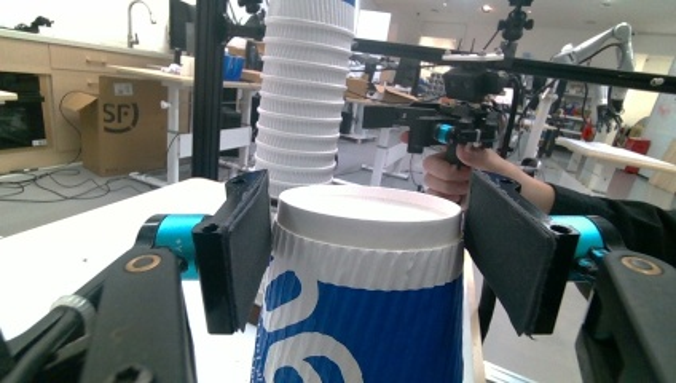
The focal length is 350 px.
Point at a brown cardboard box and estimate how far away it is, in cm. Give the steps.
Position in the image: (123, 115)
Edges: (115, 78), (115, 174)
Size in the image = 174 - 78 = 96 px
Real size: about 63.9 cm
Distance = focal length * real size / size in the image = 350 * 63.9 / 96 = 233.0 cm
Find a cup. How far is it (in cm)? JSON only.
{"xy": [359, 323], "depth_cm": 8.0}
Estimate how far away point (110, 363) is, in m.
0.045
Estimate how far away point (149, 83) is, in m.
2.368
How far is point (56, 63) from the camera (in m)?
2.233
